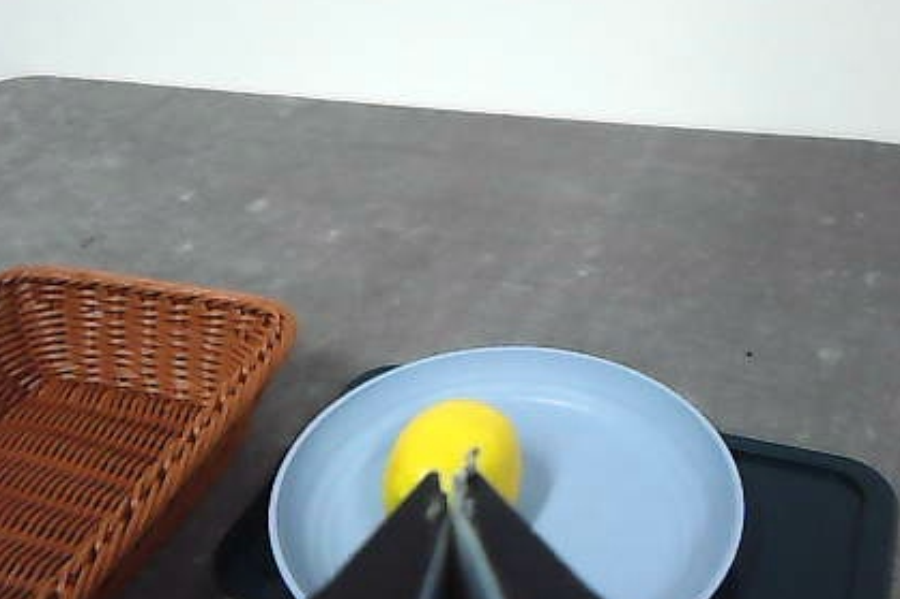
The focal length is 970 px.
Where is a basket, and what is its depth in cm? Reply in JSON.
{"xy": [35, 432], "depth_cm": 49.9}
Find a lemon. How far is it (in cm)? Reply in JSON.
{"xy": [460, 432], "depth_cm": 39.5}
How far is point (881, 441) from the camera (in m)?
0.454
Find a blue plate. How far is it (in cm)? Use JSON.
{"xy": [632, 494], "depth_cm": 42.2}
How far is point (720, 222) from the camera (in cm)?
63.4
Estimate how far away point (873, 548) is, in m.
0.395
